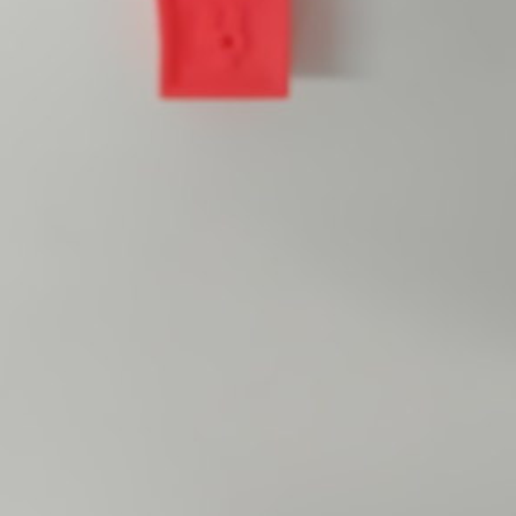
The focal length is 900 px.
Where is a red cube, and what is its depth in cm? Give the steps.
Position in the image: (224, 6)
Edges: (160, 26), (289, 26)
Apparent span = 289 - 160 = 129 px
Actual span: about 5.2 cm
Depth = focal length * actual span / apparent span = 900 * 5.2 / 129 = 36.3 cm
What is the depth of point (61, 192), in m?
0.427
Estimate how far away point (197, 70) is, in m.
0.361
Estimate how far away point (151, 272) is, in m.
0.439
